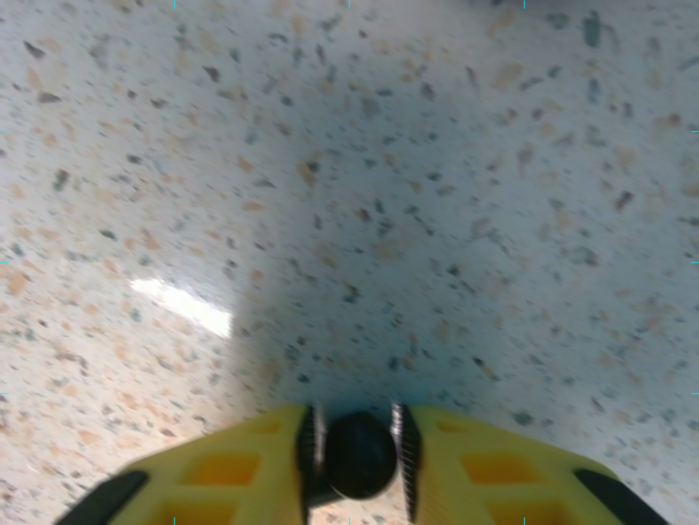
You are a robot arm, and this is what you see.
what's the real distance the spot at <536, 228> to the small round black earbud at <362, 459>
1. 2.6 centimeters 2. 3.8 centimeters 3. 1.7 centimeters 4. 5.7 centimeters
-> 4
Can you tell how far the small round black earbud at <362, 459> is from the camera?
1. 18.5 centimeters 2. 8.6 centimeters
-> 2
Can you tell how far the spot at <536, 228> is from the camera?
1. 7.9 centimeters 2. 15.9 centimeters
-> 1
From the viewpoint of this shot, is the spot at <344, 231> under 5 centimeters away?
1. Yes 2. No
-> 2
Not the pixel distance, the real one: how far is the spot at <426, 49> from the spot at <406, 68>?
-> 0.4 centimeters
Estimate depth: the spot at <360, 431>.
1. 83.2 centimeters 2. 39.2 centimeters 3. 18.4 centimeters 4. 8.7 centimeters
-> 4
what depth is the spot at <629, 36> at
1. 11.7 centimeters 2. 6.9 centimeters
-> 2
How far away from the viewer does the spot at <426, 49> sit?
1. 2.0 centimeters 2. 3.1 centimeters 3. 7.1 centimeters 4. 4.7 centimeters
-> 3
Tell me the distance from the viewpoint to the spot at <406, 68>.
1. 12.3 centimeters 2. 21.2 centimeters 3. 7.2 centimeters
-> 3
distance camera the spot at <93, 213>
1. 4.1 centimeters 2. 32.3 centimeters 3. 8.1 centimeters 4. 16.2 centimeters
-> 3
